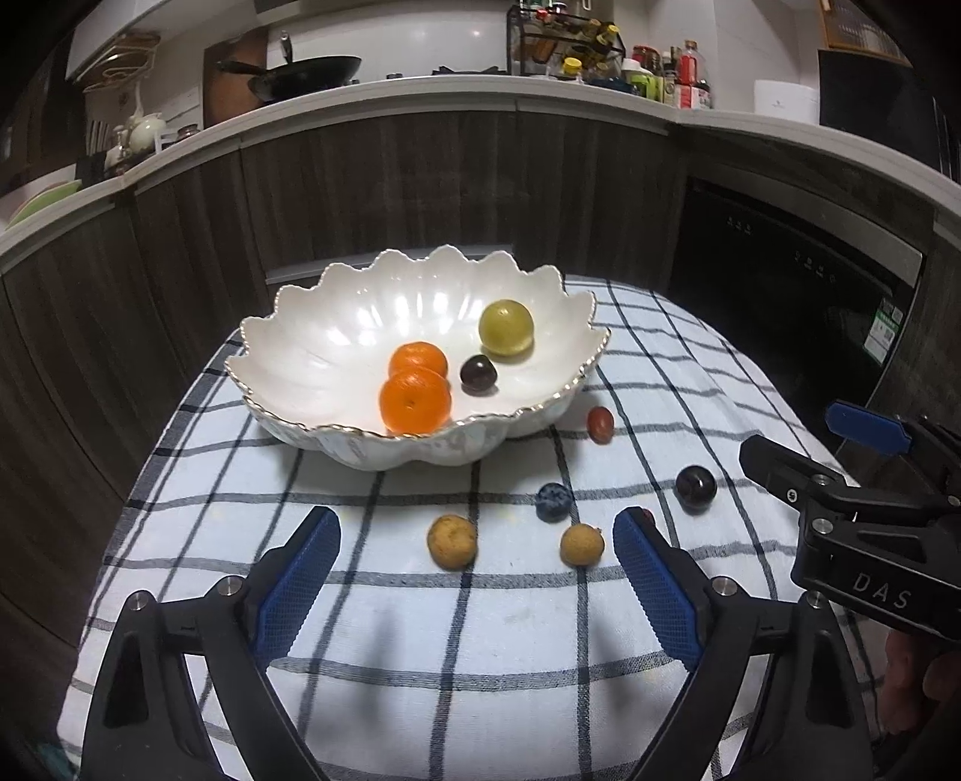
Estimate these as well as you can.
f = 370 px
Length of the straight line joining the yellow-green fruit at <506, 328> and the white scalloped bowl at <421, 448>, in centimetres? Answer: About 15.2cm.
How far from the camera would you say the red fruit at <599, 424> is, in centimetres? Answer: About 24.5cm.
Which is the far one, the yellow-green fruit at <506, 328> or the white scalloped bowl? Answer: The yellow-green fruit.
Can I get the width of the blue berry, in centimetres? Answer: About 2.1cm.
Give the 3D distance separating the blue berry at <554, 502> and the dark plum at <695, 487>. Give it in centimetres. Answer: About 8.9cm.
